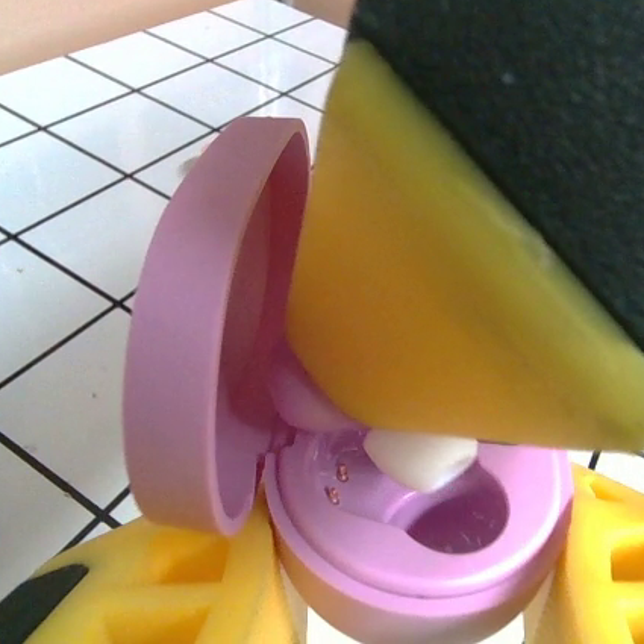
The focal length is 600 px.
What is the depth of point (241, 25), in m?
0.719
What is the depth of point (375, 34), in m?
0.037
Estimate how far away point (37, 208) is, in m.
0.431
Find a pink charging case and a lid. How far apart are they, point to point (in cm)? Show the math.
Pink charging case: at (396, 564), depth ≈ 6.3 cm
Lid: at (200, 420), depth ≈ 5.3 cm
Offset across the image ≈ 2.5 cm
Depth offset = 6.3 − 5.3 = 1.0 cm
Distance = √(offset across the image² + depth offset²) = √(2.5² + 1.0²) = 2.7 cm
